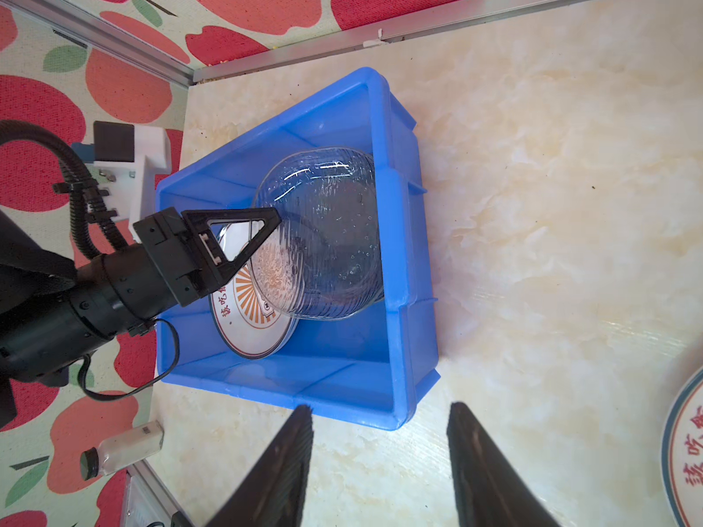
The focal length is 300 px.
Estimate depth: the spot at (x=230, y=266). Use inches.
=> roughly 10.5 in
camera to the spot at (x=382, y=128) distance pls
Use inches.
=> roughly 8.1 in
Has the spot at (x=226, y=152) got more than 6 in of space between it and the camera?
=> yes
